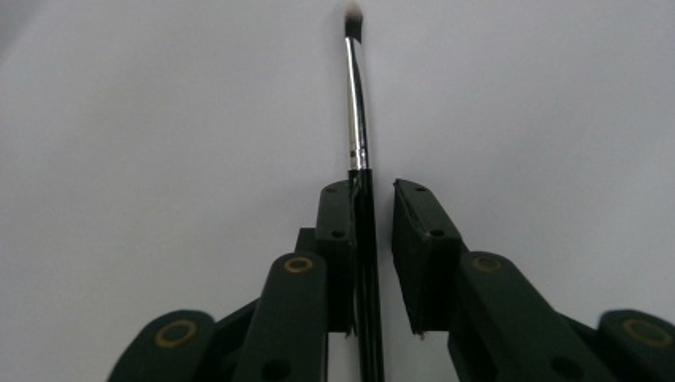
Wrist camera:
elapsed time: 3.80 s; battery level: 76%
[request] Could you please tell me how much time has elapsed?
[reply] The elapsed time is 3.80 s.
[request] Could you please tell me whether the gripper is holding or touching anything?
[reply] The jaws are open around the black handle of a slim brush, which appears to be against the left jaw but isn't clamped by the right one.
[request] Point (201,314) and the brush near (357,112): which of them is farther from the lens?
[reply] the brush near (357,112)
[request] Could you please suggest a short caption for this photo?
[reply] Slim brush between gripper jaws
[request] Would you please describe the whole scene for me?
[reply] A dark, two-jawed gripper reaches in from the bottom of the view over a plain, pale surface. Between its open jaws is a slim brush with a black handle, a shiny silver metal section and a small bristle tip pointing away from the gripper. Nothing else is on the surface in view.
